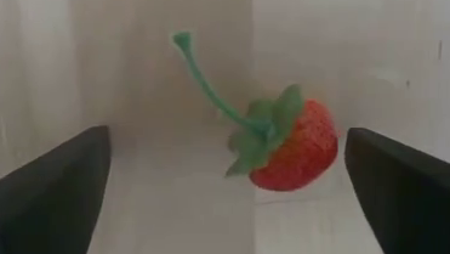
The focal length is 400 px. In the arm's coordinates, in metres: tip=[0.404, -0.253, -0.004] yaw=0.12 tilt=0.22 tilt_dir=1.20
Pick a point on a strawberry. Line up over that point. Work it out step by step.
Strawberry: at (284, 139)
Where the gripper would land: (216, 144)
Gap right in the image: about 0.014 m
Gap up in the image: about 0.005 m
Image right, in the arm's axes = (cos(yaw), sin(yaw)) = (cos(0.12), sin(0.12)) = (0.993, 0.120)
Image up, in the arm's axes = (-sin(yaw), cos(yaw)) = (-0.120, 0.993)
Move = gap right * image right + gap up * image up = 0.014 * (0.993, 0.120) + 0.005 * (-0.120, 0.993) = (0.013, 0.007) m
Target = tip + move = (0.404, -0.253) + (0.013, 0.007) = (0.417, -0.246) m
Distance to move = sqrt(0.013^2 + 0.007^2) = 0.015 m
Lined up to begin with (within 0.02 m)? 0.015 < 0.02, so yes
